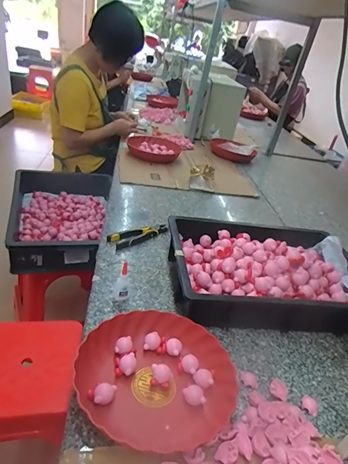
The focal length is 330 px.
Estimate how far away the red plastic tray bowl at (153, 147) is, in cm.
154.9
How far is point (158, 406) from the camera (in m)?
0.489
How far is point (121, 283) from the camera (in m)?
0.662
